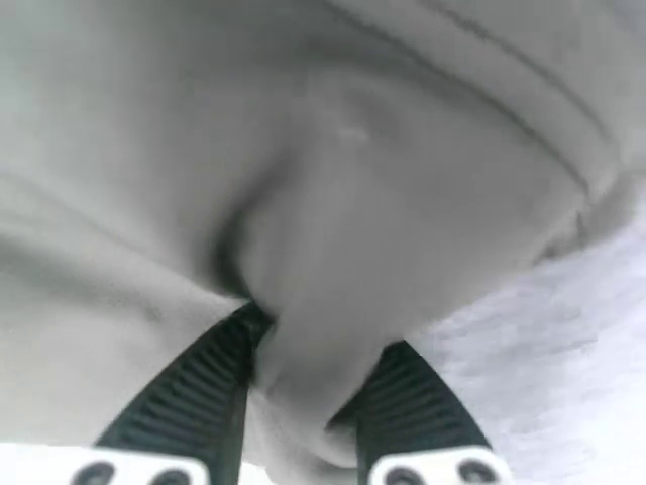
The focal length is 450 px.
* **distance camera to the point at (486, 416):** 17.0 cm.
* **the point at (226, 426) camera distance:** 8.7 cm.
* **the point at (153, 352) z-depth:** 14.0 cm.
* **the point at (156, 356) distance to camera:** 14.1 cm.
